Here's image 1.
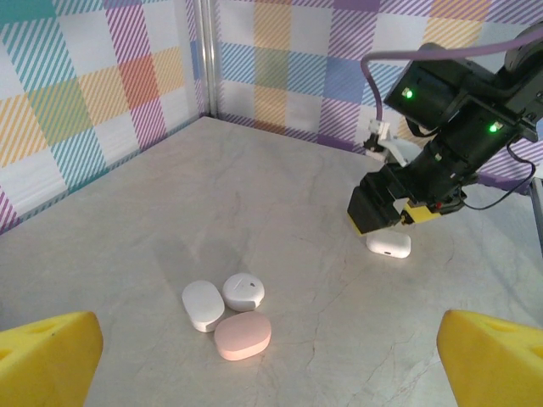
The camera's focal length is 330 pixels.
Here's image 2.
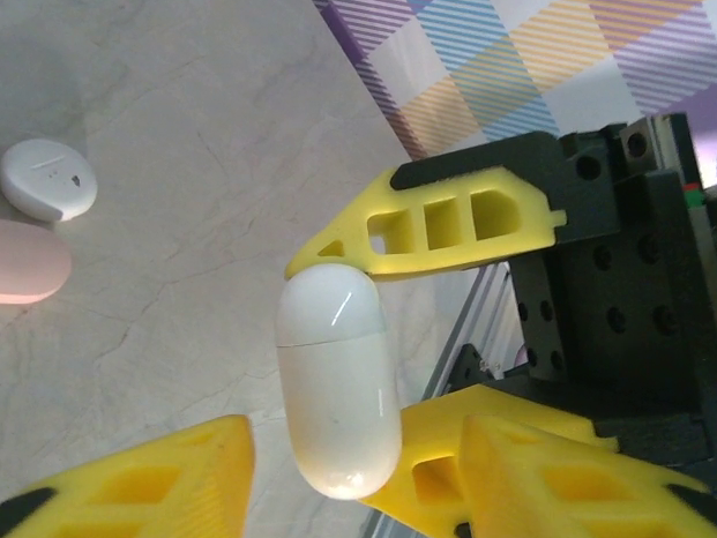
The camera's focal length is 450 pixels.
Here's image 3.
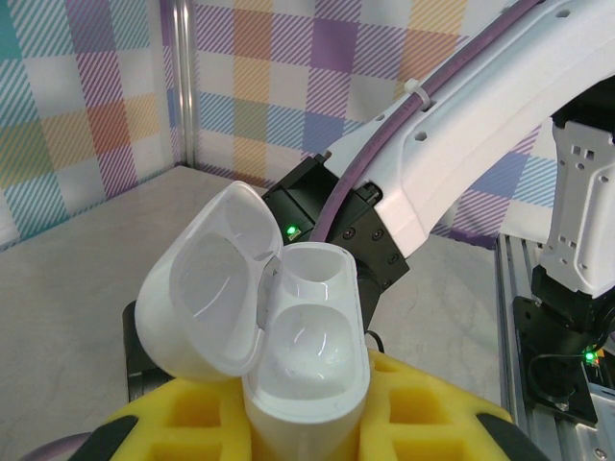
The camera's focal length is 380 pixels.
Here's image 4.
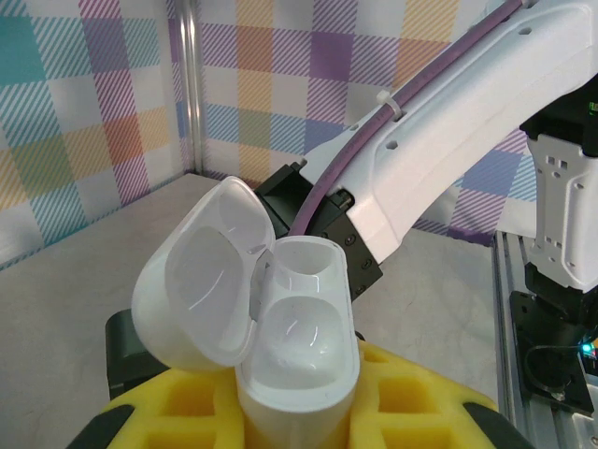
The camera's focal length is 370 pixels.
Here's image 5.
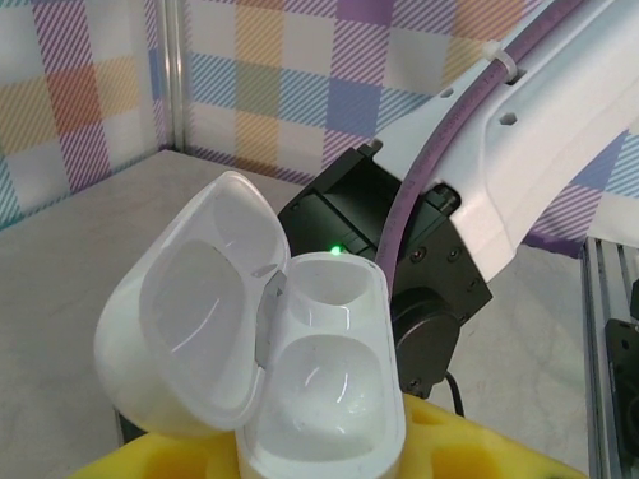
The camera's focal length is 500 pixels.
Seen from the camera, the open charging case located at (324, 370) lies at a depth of 7.1 cm.
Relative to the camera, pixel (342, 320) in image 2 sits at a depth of 7.8 cm.
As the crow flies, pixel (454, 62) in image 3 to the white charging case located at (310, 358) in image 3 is 18.8 cm.
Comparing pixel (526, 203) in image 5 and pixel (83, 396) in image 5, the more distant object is pixel (83, 396) in image 5.
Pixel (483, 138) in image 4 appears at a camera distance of 19.9 cm.
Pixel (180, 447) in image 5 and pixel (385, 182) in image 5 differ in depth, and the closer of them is pixel (180, 447) in image 5.
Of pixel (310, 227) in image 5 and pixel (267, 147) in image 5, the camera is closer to pixel (310, 227) in image 5.
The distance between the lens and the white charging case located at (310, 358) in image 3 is 6.3 cm.
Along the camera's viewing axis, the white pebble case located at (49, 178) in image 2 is 25.4 cm out.
